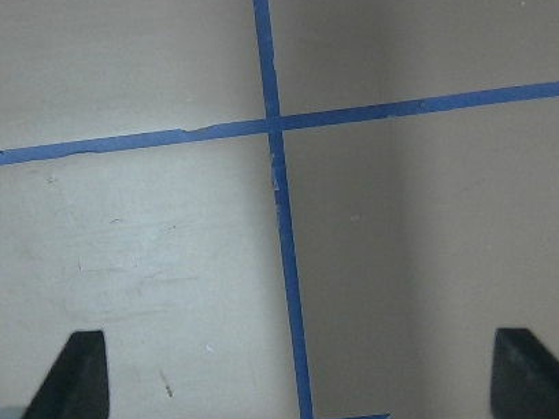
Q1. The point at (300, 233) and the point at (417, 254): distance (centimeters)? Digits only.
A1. 8.5

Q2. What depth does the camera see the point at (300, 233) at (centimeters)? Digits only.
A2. 45.4

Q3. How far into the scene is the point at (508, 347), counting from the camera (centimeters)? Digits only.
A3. 13.8

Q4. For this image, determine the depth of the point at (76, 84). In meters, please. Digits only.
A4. 0.417

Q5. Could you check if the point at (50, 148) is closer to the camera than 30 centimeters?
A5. No

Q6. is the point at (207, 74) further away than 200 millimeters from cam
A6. Yes

